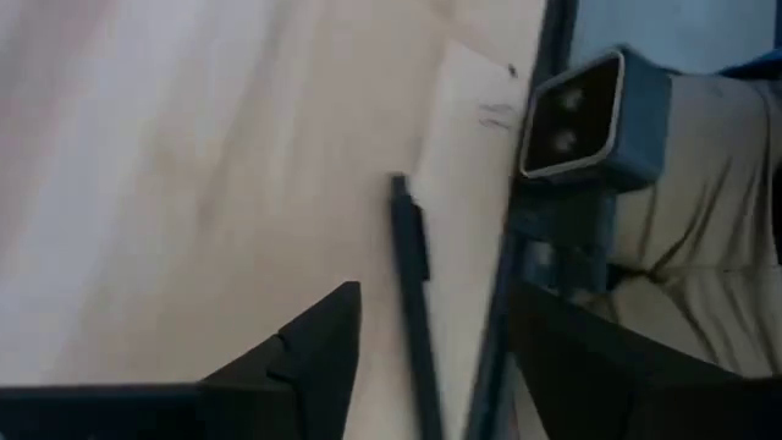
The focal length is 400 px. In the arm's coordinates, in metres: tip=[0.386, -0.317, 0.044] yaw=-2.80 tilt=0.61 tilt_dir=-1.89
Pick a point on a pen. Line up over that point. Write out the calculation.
Pen: pixel (411, 287)
Spot straight below the gripper: (385, 289)
Error right in the picture: about 0.009 m
Error up in the picture: about 0.000 m
Picture right, in the arm's axes = (cos(yaw), sin(yaw)) = (cos(-2.80), sin(-2.80)) = (-0.942, -0.335)
Picture up, in the arm's axes = (-sin(yaw), cos(yaw)) = (0.335, -0.942)
Move = error right * picture right + error up * picture up = 0.009 * (-0.942, -0.335) + 0.000 * (0.335, -0.942) = (-0.008, -0.003) m
Goal = tip + move = (0.386, -0.317) + (-0.008, -0.003) = (0.378, -0.320) m
Distance to move = sqrt((-0.008)^2 + (-0.003)^2) = 0.009 m
Lined up before moving (within 0.02 m)? 0.009 < 0.02, so yes
